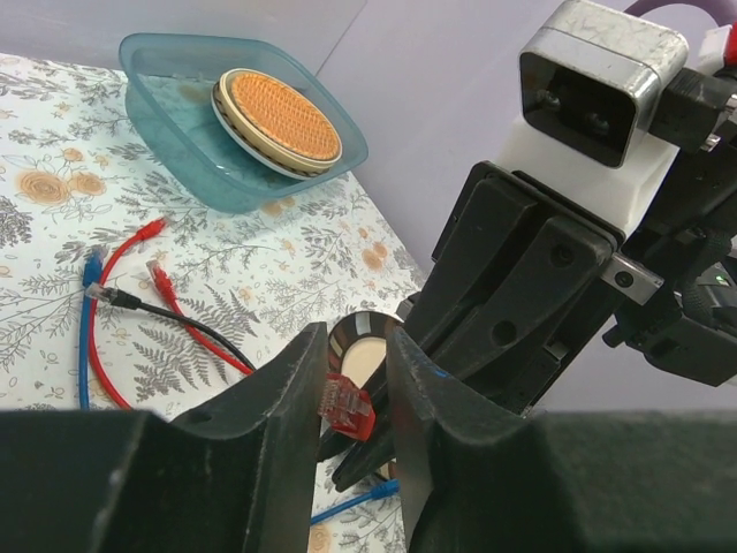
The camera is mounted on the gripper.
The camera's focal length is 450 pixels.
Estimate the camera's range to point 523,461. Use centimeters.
3.3
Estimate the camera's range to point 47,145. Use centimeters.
44.6
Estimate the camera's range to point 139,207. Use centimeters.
47.6
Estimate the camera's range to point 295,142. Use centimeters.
65.5
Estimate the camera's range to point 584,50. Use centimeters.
13.1
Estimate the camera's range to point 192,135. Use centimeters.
59.4
